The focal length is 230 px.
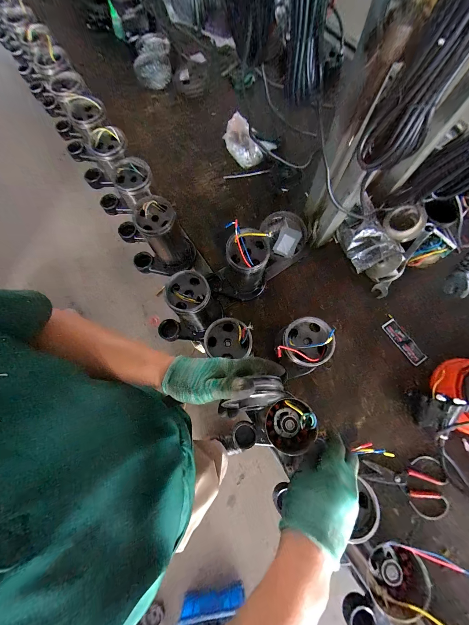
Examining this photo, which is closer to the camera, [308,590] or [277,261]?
[308,590]

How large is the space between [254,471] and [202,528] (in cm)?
39.5

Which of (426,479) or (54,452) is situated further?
(426,479)

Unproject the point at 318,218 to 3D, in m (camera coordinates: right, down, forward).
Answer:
(0.215, -0.241, 0.593)

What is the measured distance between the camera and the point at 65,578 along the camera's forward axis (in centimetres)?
16.7

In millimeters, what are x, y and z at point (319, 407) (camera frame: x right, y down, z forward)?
(210, 235, 572)

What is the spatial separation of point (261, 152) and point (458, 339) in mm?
756

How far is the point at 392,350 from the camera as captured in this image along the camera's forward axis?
59.9 cm

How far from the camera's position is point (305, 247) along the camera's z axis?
0.662 metres

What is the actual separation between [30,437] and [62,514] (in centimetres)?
6.4

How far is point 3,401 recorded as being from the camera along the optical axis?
18.7cm

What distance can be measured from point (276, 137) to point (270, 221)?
31.8 centimetres

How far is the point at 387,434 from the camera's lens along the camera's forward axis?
0.548m

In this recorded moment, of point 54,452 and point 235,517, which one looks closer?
point 54,452

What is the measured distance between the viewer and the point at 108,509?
225mm

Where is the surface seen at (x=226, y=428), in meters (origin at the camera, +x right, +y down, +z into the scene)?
(-0.039, 0.600, 1.206)

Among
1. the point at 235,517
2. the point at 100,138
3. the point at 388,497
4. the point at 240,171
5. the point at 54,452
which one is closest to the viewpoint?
the point at 54,452

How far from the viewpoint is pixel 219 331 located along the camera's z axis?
0.450m

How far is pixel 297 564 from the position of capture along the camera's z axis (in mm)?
248

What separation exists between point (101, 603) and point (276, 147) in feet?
3.338

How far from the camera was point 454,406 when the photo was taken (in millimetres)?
467

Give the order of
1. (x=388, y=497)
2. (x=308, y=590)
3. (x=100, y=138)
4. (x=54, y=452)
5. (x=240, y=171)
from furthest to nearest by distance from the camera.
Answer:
(x=240, y=171)
(x=100, y=138)
(x=388, y=497)
(x=308, y=590)
(x=54, y=452)

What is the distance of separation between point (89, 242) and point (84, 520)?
183.9cm
